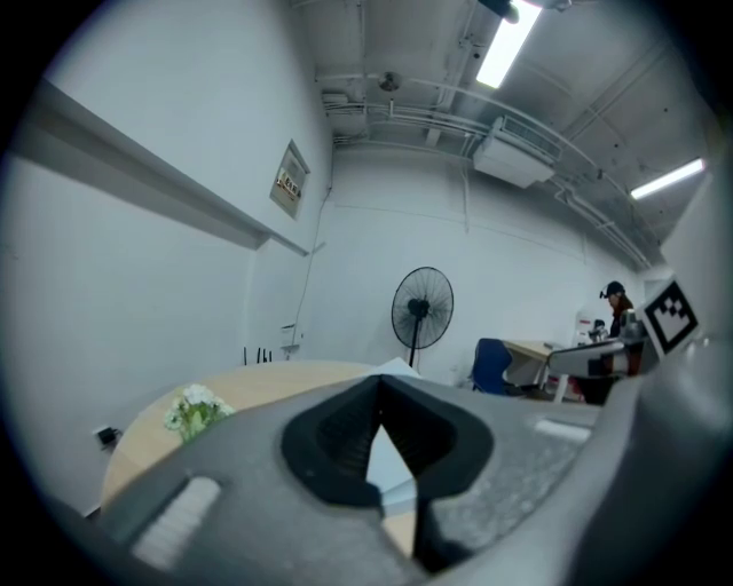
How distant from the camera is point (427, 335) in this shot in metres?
1.678

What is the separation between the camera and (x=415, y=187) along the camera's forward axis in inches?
76.14

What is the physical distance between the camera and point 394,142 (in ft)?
6.061

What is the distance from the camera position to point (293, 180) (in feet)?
4.237

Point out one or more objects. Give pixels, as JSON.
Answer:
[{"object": "folder", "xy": [388, 464]}]

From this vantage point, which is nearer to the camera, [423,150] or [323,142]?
[323,142]

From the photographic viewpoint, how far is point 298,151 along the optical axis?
1173 mm

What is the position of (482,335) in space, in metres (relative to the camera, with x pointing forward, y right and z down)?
(1.851, 1.290, 0.549)

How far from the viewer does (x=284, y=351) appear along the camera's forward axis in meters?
1.591

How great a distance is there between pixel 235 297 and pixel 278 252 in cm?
51.3

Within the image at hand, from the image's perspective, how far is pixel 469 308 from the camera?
1.869 m

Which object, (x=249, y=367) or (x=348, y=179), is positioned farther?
(x=348, y=179)

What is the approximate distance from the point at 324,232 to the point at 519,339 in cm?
281.2

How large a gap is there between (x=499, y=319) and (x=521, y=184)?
185.5cm

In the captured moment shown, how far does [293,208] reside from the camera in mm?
1396

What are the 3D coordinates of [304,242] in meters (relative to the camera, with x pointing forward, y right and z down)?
(1.642, -0.720, -0.490)

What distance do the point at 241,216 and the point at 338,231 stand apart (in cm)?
116.1

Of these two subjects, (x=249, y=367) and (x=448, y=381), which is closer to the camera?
(x=249, y=367)
